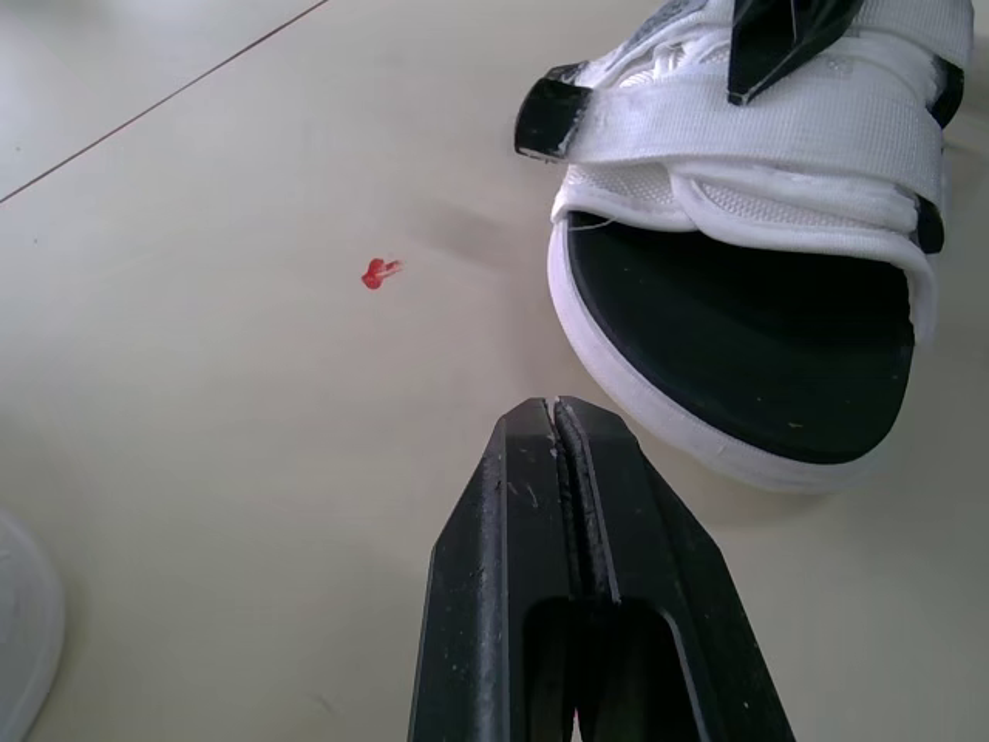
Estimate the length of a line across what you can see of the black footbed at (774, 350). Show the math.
Real size: about 7.6 cm
Endpoints: (595, 321), (908, 373)
Size in the image = sqrt((908 - 595)^2 + (373 - 321)^2) = 317 px
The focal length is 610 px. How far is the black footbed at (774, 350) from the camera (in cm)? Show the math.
Distance from the camera = focal length * real size / size in the image = 610 * 7.6 / 317 = 14.6 cm
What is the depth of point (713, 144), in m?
0.14
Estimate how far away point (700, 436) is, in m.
0.14
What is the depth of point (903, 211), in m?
0.13
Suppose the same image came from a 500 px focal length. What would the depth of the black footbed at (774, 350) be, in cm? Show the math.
Distance from the camera = focal length * real size / size in the image = 500 * 7.6 / 317 = 12.0 cm
